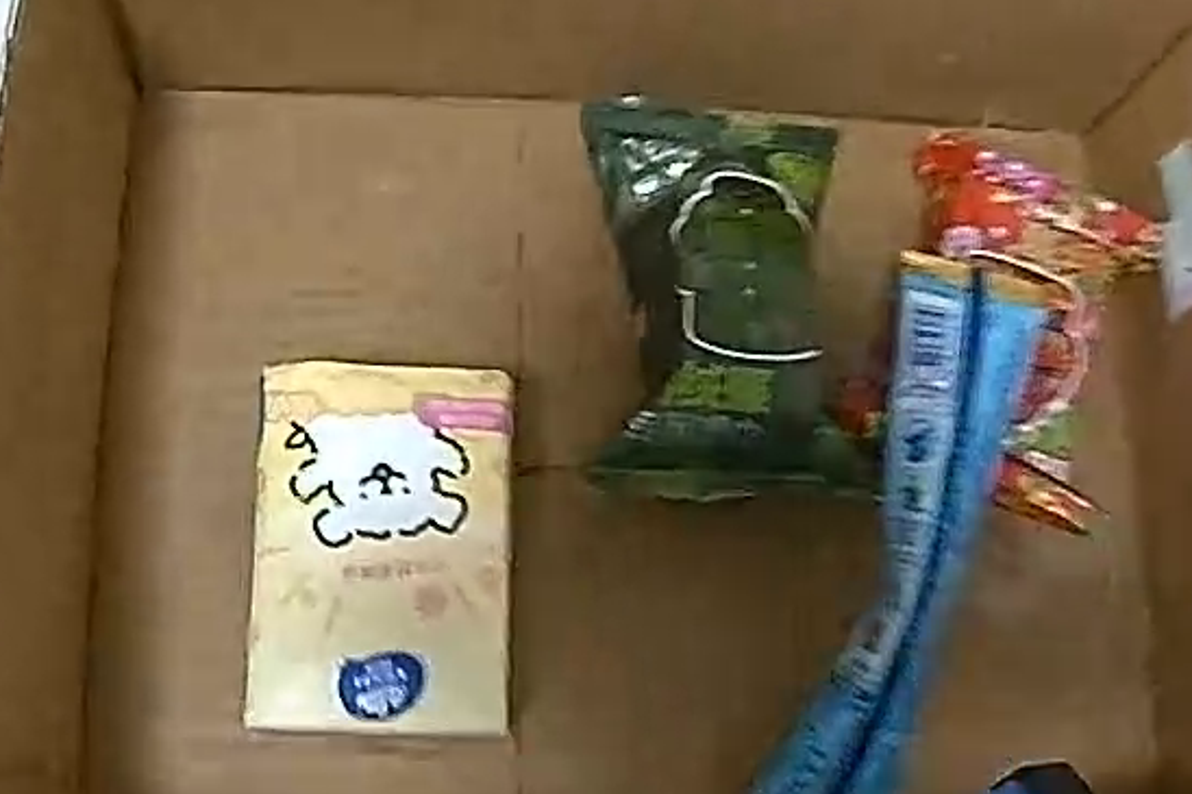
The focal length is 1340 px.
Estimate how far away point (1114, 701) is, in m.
0.365
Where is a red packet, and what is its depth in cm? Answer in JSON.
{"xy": [1053, 262], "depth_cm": 36.9}
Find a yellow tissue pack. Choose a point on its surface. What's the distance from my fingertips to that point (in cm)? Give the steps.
Where the fingertips would meet: at (437, 741), depth ~ 13.1 cm
Yellow tissue pack: at (383, 549), depth ~ 32.2 cm
Ahead = object depth - fingertip depth = 32.2 - 13.1 = 19.1 cm
Right of the fingertips ~ -1.3 cm
Down from the fingertips ~ 0.3 cm
Total distance = sqrt(ahead**2 + right**2 + down**2) = sqrt(19.1**2 + (-1.3)**2 + 0.3**2) = 19.1 cm
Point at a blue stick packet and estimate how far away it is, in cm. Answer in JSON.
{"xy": [908, 594], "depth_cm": 33.1}
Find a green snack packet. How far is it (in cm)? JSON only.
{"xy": [716, 305], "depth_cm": 34.8}
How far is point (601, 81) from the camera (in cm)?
40.1
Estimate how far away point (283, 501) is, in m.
0.325
